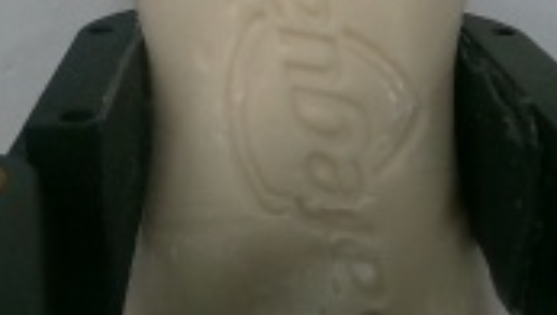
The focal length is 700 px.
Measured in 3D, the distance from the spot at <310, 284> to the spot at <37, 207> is 29 mm.
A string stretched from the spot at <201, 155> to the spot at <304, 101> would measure 13 mm.
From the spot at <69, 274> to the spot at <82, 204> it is 9 mm.
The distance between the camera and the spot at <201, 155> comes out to 75 mm.
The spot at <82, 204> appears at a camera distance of 73 mm.
